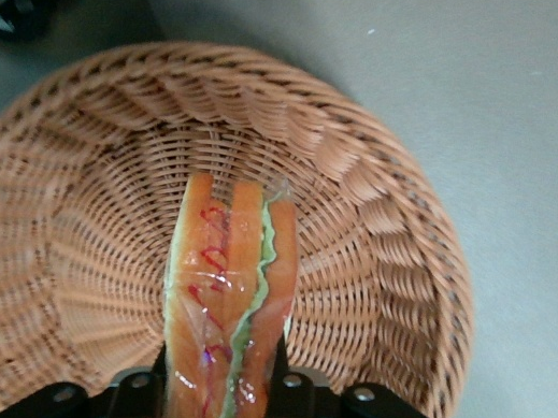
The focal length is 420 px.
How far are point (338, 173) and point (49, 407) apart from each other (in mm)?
169

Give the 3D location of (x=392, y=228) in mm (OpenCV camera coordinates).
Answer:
(58, 10, 215)

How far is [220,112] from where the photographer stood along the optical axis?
0.225 meters

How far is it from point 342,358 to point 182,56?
0.644ft

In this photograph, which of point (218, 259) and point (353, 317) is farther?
point (353, 317)

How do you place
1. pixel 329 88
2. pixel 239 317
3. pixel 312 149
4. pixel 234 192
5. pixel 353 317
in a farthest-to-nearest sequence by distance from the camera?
pixel 353 317, pixel 312 149, pixel 329 88, pixel 234 192, pixel 239 317

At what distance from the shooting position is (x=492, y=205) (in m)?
0.245

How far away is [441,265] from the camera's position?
19.6 centimetres

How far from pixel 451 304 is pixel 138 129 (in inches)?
7.61

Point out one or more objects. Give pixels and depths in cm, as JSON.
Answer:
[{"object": "sandwich", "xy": [225, 317], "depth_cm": 12.4}, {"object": "basket", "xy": [53, 274], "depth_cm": 27.5}]

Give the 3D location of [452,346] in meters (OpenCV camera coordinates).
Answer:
(0.084, 0.067, 0.205)

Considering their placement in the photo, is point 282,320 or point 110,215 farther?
point 110,215

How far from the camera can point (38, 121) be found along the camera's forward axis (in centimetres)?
21.0

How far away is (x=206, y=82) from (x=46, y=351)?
217mm

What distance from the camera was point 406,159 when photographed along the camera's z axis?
18.9 cm

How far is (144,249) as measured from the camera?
0.260 metres

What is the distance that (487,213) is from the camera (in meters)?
0.246

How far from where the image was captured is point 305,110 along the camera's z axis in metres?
0.187
